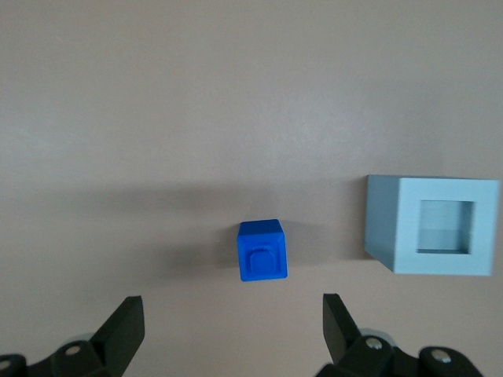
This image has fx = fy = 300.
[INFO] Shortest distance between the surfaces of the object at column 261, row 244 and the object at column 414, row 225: 9.6 cm
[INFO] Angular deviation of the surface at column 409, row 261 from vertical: 88°
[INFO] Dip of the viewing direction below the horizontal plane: 84°
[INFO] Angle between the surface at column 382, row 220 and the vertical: 0°
